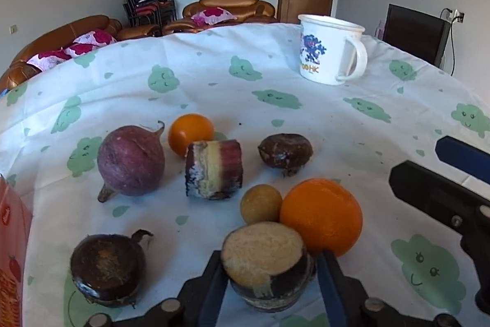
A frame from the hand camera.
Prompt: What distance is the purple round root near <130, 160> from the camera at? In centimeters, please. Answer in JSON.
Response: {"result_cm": 13.6}

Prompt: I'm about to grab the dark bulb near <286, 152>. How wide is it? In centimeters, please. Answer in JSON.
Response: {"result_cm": 3.6}

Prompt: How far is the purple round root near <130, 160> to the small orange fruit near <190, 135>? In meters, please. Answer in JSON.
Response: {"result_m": 0.057}

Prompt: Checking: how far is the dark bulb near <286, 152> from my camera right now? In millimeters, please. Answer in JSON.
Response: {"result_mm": 176}

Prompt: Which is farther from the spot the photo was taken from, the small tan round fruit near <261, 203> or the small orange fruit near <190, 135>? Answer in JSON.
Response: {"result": "small orange fruit"}

